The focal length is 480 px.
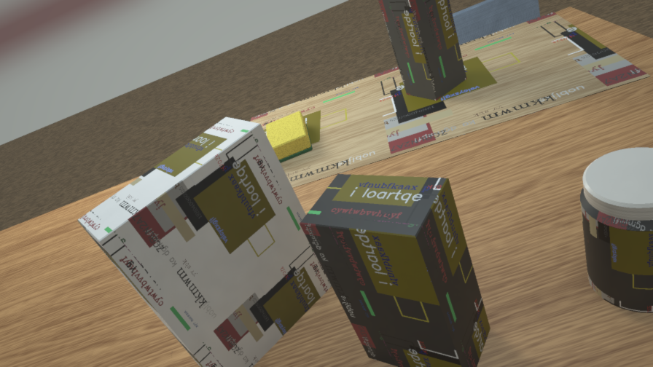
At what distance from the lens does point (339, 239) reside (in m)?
0.336

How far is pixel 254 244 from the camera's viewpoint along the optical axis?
44.6 centimetres

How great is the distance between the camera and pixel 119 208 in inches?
15.17

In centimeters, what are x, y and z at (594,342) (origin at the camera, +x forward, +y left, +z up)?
(37.2, -20.8, -12.4)

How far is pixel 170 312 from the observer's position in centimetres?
40.3

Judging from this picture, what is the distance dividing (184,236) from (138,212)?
0.148 ft

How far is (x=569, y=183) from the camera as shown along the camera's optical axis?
1.706ft

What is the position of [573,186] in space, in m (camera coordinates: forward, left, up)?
(0.515, -0.266, -0.003)

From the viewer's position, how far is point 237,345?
0.456m

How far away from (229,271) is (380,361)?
158 mm

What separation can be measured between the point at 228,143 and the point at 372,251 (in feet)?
0.545

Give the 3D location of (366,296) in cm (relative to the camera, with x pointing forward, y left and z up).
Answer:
(36.7, -3.0, -8.7)

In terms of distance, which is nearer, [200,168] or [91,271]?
[200,168]

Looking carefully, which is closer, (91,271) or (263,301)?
(263,301)

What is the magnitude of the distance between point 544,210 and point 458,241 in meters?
0.205

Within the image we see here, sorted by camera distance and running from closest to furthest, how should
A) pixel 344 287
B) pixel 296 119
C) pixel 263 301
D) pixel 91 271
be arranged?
pixel 344 287, pixel 263 301, pixel 91 271, pixel 296 119

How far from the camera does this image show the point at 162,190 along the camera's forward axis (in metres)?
0.384

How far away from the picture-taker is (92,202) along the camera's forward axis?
95.9 centimetres

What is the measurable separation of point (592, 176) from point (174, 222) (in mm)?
325

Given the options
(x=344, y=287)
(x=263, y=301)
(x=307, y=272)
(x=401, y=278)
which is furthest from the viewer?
(x=307, y=272)

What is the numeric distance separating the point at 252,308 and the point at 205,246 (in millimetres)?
87

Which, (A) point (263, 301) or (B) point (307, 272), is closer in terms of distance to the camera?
(A) point (263, 301)

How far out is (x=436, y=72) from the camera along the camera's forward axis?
760 millimetres
